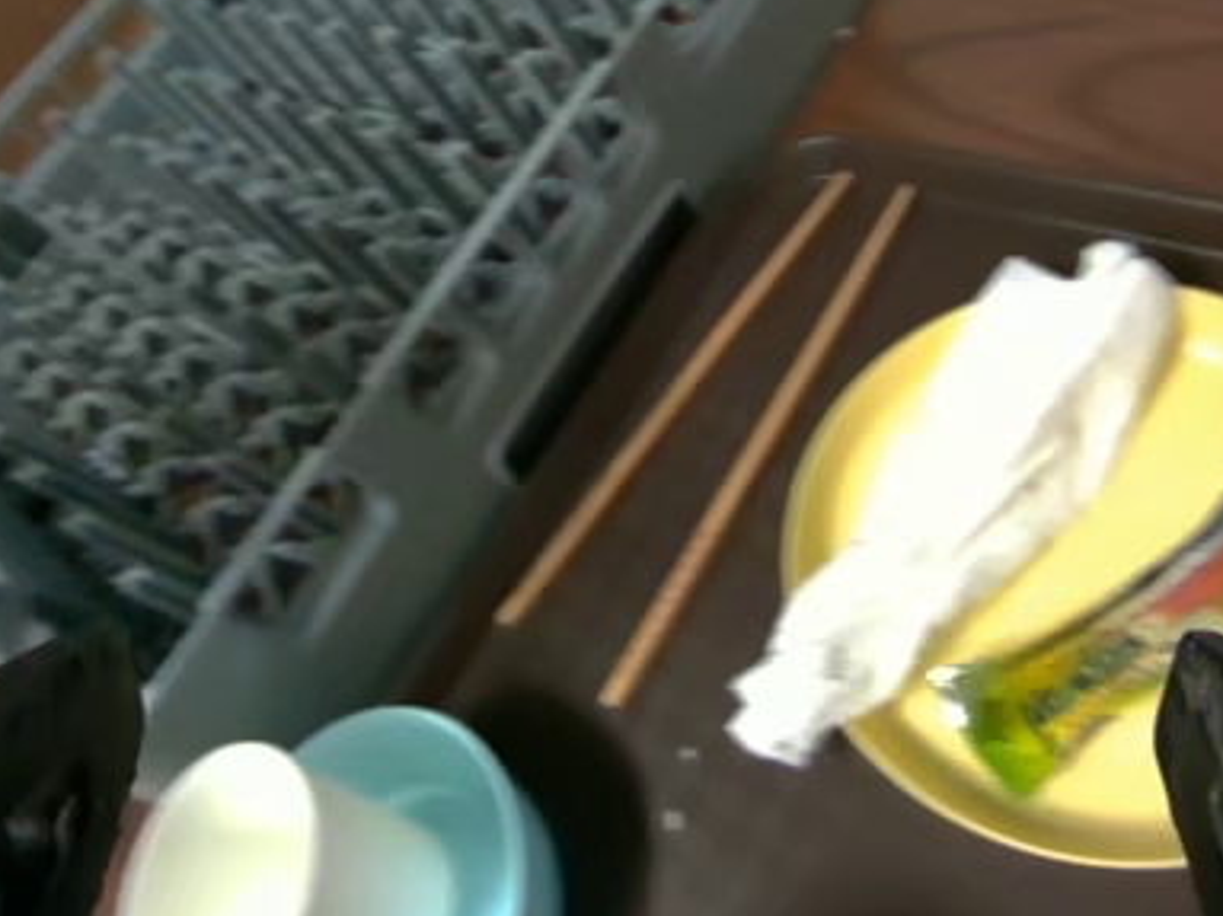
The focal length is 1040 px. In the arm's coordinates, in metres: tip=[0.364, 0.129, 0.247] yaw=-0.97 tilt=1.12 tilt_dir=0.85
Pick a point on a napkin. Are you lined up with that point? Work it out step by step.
Napkin: at (997, 461)
Going straight down, the gripper lands: below the image
Gap right in the image ≈ 0.016 m
Gap up in the image ≈ 0.135 m
Image right, in the arm's axes = (cos(yaw), sin(yaw)) = (cos(-0.97), sin(-0.97)) = (0.565, -0.825)
Image up, in the arm's axes = (-sin(yaw), cos(yaw)) = (0.825, 0.565)
Move = gap right × image right + gap up × image up = 0.016 × (0.565, -0.825) + 0.135 × (0.825, 0.565) = (0.120, 0.063) m
Goal = tip + move = (0.364, 0.129) + (0.120, 0.063) = (0.484, 0.192) m
Length of the move = √(0.120² + 0.063²) = 0.136 m
Lined up (within 0.02 m)? 0.136 ≥ 0.02, so no
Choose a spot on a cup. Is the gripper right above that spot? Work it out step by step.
Cup: at (266, 844)
Going straight down, the gripper lands: below the image
Gap right in the image ≈ -0.213 m
Gap up in the image ≈ 0.034 m
Image right, in the arm's axes = (cos(yaw), sin(yaw)) = (cos(-0.97), sin(-0.97)) = (0.565, -0.825)
Image up, in the arm's axes = (-sin(yaw), cos(yaw)) = (0.825, 0.565)
Move = gap right × image right + gap up × image up = -0.213 × (0.565, -0.825) + 0.034 × (0.825, 0.565) = (-0.092, 0.195) m
Goal = tip + move = (0.364, 0.129) + (-0.092, 0.195) = (0.272, 0.324) m
Length of the move = √((-0.092)² + 0.195²) = 0.216 m
Lined up (within 0.02 m)? 0.216 ≥ 0.02, so no
